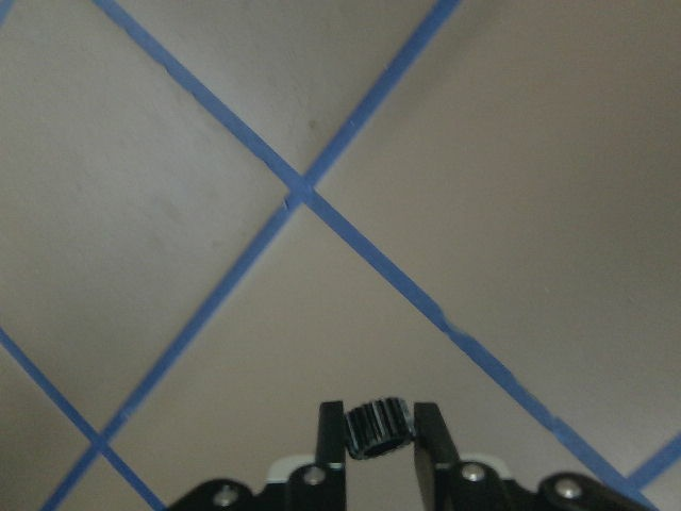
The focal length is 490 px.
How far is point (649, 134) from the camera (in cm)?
24.0
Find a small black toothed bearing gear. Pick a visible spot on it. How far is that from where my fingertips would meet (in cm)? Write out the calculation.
Where the fingertips would meet: at (379, 433), depth ≈ 16.0 cm
Small black toothed bearing gear: at (380, 430), depth ≈ 13.7 cm
Forward = object depth - fingertip depth = 13.7 - 16.0 = -2.3 cm
Right of the fingertips ≈ -0.1 cm
Down from the fingertips ≈ -0.9 cm
Straight-line distance = √(forward² + right² + down²) = √((-2.3)² + (-0.1)² + (-0.9)²) = 2.5 cm
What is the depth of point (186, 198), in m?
0.314
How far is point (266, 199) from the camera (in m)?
0.299
